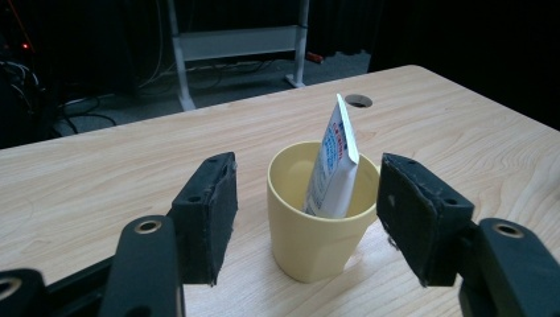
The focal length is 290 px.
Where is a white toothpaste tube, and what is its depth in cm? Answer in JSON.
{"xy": [333, 175], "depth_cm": 16.3}
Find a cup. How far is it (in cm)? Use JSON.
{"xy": [316, 241], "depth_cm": 20.0}
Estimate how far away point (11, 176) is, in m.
0.328
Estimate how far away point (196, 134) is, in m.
0.411
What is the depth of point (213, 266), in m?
0.076
